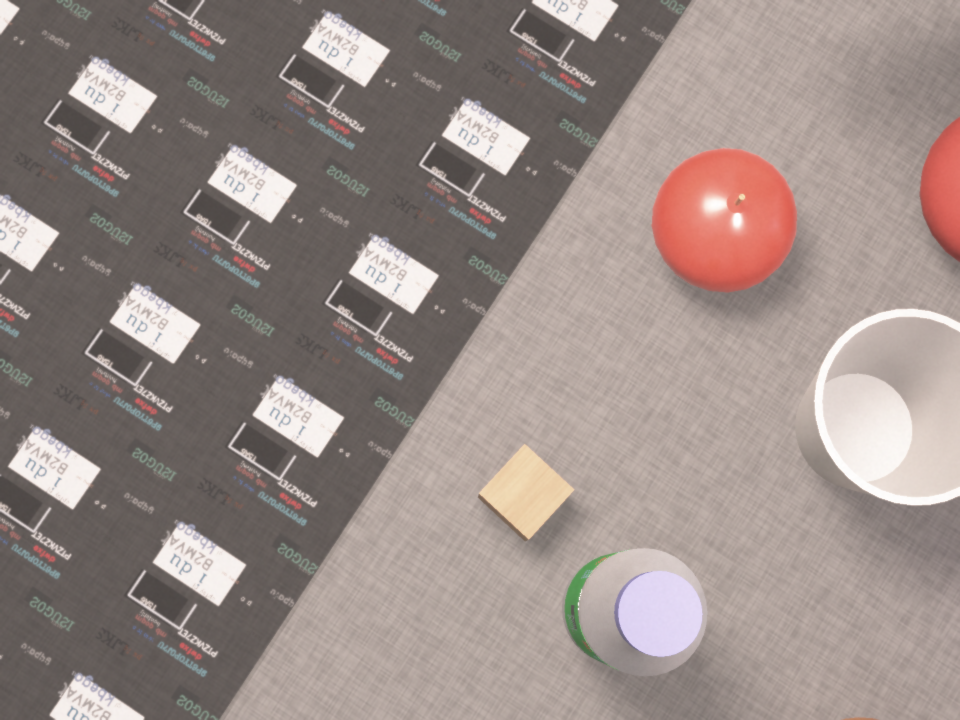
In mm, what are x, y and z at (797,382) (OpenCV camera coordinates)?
(146, 10, 665)

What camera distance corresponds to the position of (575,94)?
1443 mm

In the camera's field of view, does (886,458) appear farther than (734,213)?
Yes

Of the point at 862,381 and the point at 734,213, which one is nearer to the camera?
the point at 734,213

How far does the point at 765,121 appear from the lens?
0.684 metres

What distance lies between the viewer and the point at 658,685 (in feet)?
2.105

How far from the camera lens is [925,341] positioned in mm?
608

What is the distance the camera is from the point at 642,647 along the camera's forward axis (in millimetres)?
511

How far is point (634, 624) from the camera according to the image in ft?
1.681

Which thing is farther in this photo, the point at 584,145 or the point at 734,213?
the point at 584,145

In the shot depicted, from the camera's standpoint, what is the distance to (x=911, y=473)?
634mm

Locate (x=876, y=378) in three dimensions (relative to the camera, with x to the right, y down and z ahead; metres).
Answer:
(0.182, 0.009, 0.662)

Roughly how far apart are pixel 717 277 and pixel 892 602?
0.553 ft

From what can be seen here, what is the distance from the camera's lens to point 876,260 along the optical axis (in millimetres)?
675

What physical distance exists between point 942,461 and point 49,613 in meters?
0.969

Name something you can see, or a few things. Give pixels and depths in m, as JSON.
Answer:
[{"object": "cube", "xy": [525, 493], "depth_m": 0.624}]

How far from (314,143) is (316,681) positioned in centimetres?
87.2

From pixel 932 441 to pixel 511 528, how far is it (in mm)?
190
